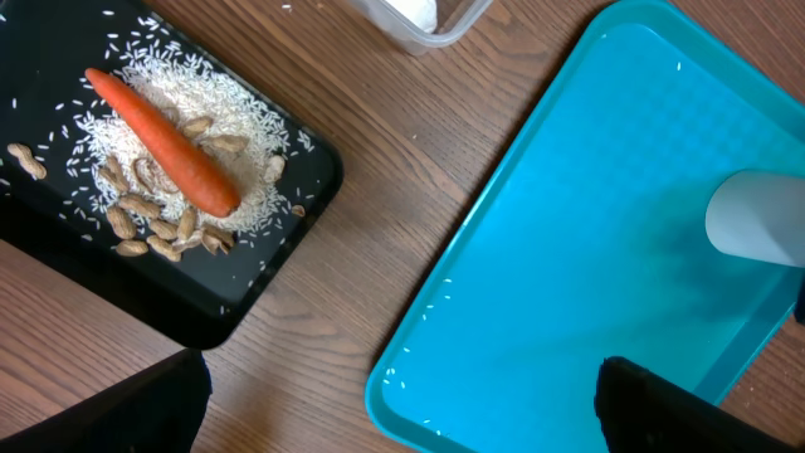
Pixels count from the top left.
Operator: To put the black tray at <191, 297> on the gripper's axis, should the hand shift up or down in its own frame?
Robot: down
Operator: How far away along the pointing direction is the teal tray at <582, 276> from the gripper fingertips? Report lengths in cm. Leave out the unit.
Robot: 22.9
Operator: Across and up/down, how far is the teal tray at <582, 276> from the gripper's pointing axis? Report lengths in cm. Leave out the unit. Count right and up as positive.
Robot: 15.5, -12.1
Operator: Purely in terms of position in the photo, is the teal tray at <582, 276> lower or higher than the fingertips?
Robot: Higher
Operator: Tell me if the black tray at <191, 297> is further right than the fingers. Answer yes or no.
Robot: No
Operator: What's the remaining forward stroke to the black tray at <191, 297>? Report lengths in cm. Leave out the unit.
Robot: 19.9
